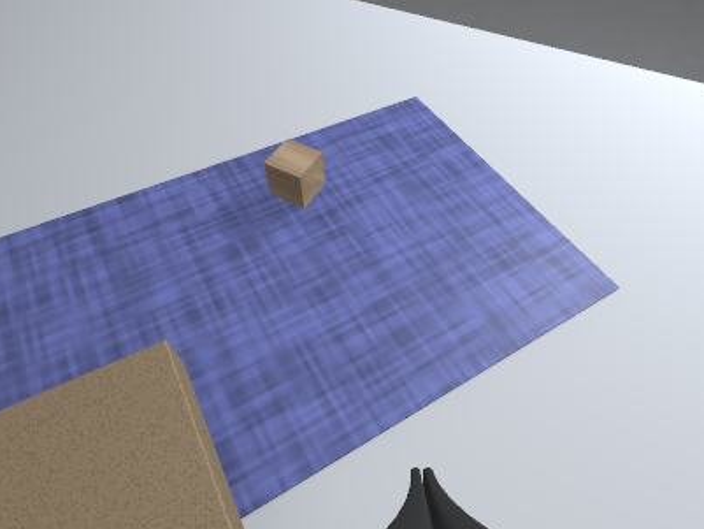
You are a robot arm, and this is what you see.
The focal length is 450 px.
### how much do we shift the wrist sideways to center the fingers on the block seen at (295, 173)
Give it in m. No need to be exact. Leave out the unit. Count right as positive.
-0.06

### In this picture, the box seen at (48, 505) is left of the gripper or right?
left

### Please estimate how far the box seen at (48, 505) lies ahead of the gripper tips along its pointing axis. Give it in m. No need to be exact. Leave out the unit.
0.04

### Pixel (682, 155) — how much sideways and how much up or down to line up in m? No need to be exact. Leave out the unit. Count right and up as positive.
(+0.20, +0.12)

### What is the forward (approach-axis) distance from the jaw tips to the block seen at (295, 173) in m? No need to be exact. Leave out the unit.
0.15

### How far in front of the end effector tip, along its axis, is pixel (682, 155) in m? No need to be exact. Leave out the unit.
0.22

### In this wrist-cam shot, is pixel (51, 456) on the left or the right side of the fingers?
left

